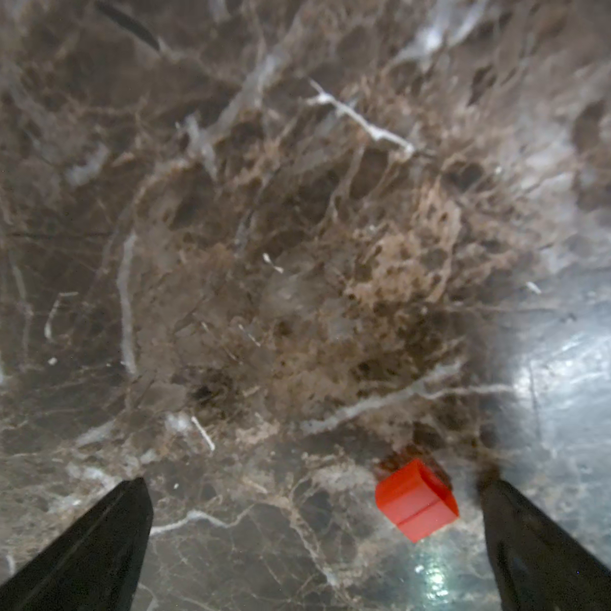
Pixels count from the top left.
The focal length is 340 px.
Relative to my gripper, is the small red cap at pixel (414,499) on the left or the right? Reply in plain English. With the gripper as reference, the small red cap at pixel (414,499) sits to the right.
